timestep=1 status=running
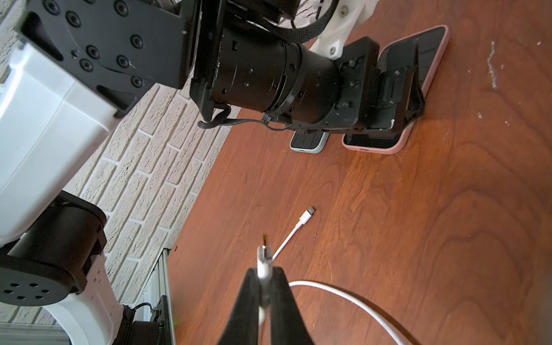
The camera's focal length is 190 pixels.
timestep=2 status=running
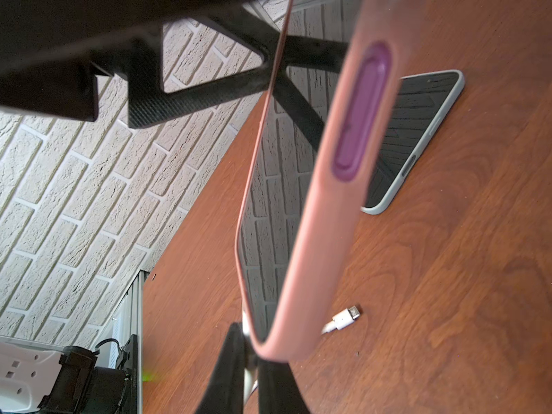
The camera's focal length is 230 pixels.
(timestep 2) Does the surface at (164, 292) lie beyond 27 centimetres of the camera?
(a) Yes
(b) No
a
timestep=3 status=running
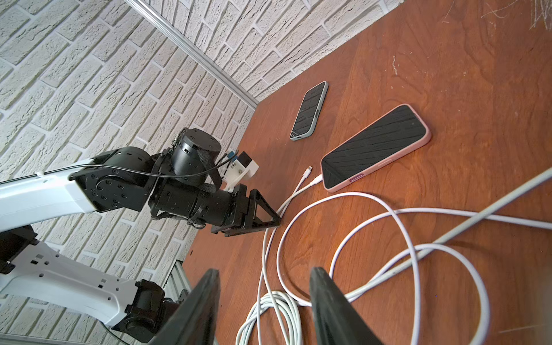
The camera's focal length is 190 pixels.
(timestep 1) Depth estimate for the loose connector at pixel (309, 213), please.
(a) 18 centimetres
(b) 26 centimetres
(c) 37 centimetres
b
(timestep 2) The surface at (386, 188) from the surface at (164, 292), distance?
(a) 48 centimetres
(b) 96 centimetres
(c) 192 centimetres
a
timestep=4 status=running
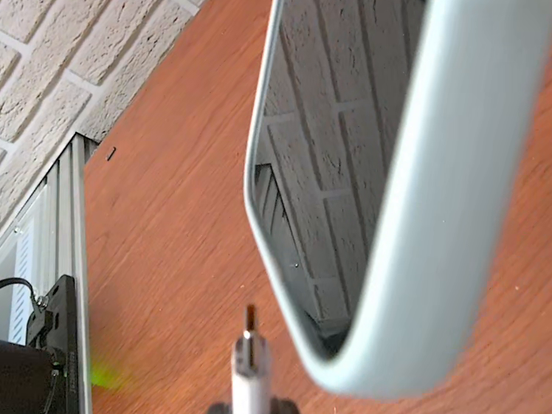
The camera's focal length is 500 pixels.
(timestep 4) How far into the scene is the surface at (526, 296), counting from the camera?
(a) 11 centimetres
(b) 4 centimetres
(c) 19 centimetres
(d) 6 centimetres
c
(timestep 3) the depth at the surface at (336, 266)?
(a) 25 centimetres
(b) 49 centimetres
a
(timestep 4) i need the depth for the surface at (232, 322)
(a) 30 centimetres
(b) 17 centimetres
a
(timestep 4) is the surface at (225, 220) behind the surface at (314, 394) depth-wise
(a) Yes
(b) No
a
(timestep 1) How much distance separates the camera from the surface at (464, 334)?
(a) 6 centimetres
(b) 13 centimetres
b
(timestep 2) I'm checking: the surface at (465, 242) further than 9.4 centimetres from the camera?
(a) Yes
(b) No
a
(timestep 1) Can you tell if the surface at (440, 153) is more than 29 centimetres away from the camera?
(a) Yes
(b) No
b
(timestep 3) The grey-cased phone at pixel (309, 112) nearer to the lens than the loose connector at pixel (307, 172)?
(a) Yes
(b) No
b
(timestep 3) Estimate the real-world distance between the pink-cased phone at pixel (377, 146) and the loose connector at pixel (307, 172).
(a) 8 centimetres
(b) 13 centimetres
b
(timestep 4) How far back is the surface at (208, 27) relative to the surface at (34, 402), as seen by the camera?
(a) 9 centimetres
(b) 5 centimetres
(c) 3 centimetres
a
